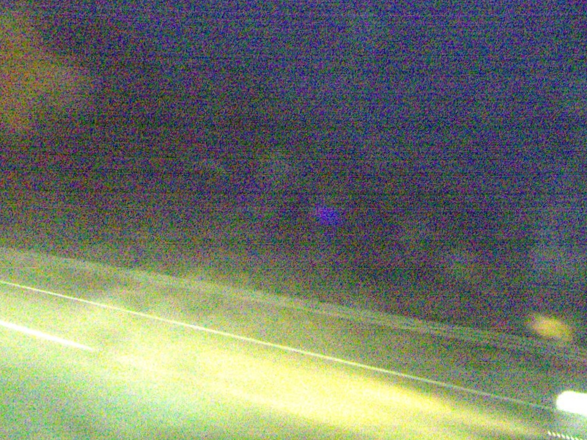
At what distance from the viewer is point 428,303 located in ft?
65.8

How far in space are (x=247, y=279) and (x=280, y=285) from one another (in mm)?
1744

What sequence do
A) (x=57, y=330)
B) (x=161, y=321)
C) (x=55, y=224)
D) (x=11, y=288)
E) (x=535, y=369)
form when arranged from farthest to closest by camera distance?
(x=55, y=224) > (x=11, y=288) > (x=161, y=321) > (x=535, y=369) > (x=57, y=330)

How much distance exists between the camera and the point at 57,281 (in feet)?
80.8

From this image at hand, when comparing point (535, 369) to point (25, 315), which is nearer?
point (535, 369)

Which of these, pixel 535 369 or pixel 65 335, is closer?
pixel 65 335

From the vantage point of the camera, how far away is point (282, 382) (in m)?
8.41

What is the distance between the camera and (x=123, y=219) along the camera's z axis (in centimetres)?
6001

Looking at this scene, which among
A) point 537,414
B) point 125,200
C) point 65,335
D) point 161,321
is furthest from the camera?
point 125,200

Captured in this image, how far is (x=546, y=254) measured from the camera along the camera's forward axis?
544 inches

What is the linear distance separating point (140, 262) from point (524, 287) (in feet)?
68.2

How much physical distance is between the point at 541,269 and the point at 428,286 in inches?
415

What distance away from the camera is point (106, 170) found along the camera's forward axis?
59.4m

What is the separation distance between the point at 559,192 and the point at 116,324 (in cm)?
1024

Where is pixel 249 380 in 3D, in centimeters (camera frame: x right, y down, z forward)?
(-59, 213, 844)

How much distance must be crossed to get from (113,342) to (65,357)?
1957mm

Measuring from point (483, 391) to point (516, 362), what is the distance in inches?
144

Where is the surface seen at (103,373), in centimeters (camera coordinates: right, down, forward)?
(-230, 183, 789)

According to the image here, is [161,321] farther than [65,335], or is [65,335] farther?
[161,321]

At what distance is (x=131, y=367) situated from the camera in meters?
8.38

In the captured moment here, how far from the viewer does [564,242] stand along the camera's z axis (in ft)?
44.7

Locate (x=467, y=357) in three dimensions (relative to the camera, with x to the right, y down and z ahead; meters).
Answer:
(3.93, 3.00, 13.13)

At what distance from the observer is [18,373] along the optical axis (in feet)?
24.7
